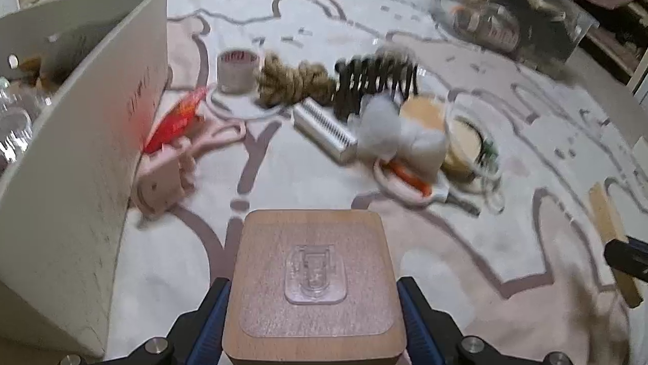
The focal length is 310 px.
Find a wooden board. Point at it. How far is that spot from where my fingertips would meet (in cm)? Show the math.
Where the fingertips would meet: pixel (310, 285), depth: about 13.1 cm
Wooden board: pixel (270, 234), depth: about 13.4 cm
Ahead = object depth - fingertip depth = 13.4 - 13.1 = 0.3 cm
Right of the fingertips: about -1.7 cm
Down from the fingertips: about -2.2 cm
Distance = sqrt(ahead^2 + right^2 + down^2) = sqrt(0.3^2 + (-1.7)^2 + (-2.2)^2) = 2.8 cm
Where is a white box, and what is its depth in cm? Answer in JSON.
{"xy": [73, 243], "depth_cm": 11.4}
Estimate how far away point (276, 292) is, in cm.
11.1
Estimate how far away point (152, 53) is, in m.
0.232
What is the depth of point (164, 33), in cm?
26.2
